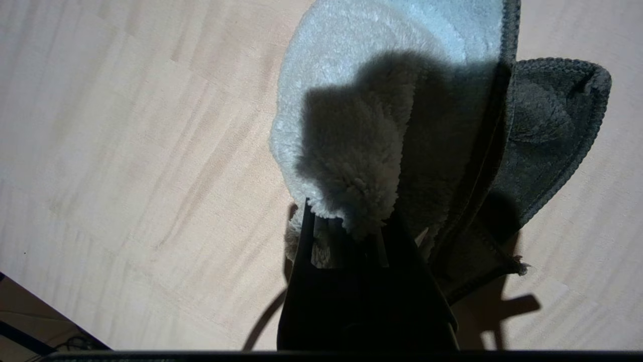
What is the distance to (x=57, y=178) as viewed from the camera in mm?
222

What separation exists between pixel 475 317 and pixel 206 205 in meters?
0.17

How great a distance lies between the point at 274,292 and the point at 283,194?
0.204 feet

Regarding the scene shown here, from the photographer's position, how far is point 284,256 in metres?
0.20

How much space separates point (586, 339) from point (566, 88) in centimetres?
12.9

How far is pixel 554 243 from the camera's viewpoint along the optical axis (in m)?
0.16

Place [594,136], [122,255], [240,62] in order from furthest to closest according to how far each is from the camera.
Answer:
[122,255]
[240,62]
[594,136]

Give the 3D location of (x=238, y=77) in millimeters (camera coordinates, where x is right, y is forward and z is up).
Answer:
(-48, 185, 60)

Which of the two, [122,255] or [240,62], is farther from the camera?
[122,255]

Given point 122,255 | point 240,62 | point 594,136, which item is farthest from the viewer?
point 122,255

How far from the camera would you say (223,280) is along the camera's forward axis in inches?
8.12

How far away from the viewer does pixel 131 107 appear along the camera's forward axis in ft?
0.66

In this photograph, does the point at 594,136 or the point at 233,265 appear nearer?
the point at 594,136

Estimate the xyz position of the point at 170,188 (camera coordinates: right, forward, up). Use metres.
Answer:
(-0.096, 0.204, -0.004)

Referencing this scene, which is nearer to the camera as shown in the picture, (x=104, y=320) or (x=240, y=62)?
(x=240, y=62)

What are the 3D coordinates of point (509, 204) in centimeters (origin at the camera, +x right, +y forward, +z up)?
(8.8, 15.1, -1.0)

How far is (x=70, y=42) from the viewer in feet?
0.67

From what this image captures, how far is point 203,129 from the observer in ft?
0.64

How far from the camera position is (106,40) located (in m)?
0.20

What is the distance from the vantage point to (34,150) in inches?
8.77

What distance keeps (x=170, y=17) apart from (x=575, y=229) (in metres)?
0.25

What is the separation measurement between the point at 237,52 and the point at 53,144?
148 millimetres

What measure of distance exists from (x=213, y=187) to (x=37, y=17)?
0.524 ft
